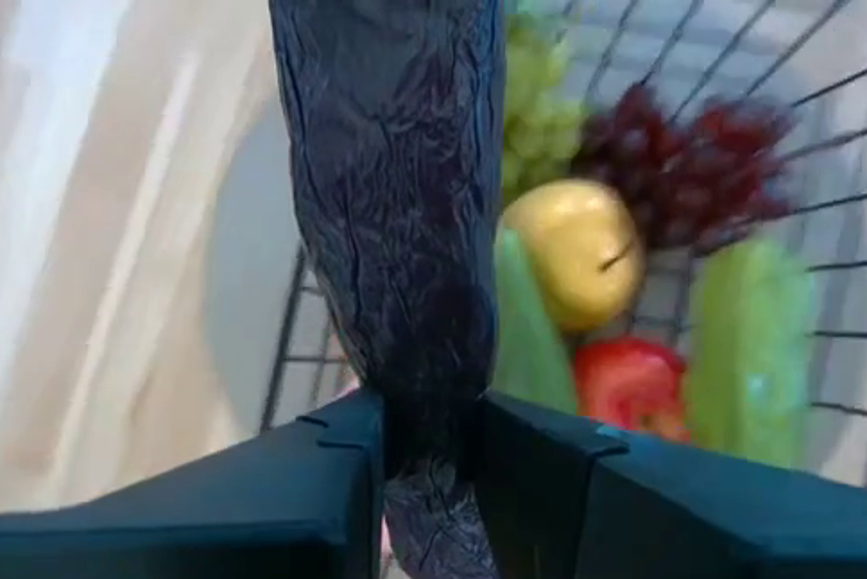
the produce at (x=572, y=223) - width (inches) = 2
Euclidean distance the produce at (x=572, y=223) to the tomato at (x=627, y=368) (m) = 0.07
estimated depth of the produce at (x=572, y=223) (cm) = 27
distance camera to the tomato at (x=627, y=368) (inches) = 10
